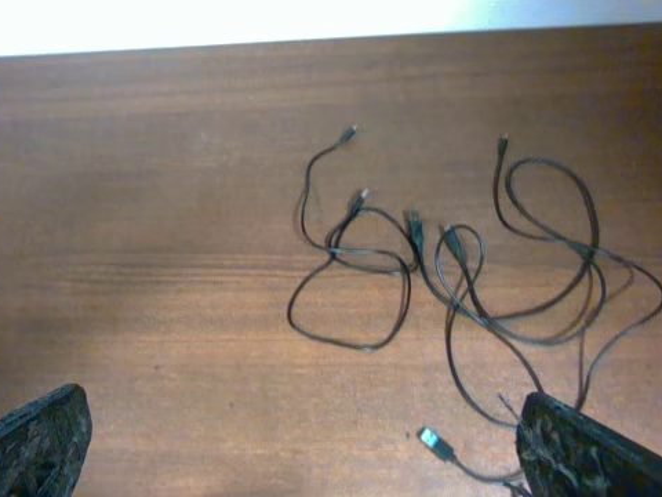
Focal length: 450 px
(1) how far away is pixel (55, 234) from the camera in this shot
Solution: approximately 0.530 m
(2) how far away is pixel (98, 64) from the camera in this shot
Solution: approximately 0.684 m
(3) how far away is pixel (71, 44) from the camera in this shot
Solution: approximately 0.687 m
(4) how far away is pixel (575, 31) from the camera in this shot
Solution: approximately 0.713 m
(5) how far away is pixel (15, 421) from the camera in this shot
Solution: approximately 0.071 m
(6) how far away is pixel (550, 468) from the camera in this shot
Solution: approximately 0.085 m
